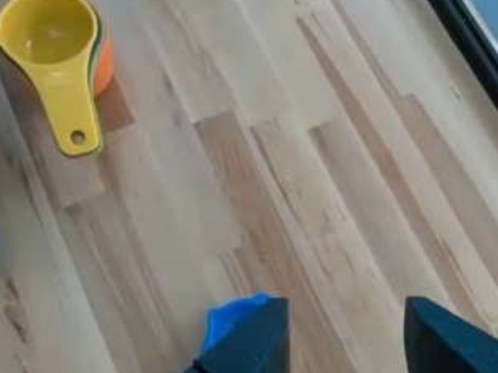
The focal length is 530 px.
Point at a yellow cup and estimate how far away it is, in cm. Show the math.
Position in the image: (55, 25)
Edges: (32, 86), (108, 39)
Size in pixels = √((108 - 32)² + (86 - 39)²) = 89 px
Actual size ≈ 6.8 cm
Distance = focal length × actual size / size in pixels = 530 × 6.8 / 89 = 40.5 cm
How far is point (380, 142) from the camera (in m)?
0.482
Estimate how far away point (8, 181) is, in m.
0.423
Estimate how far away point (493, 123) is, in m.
0.505
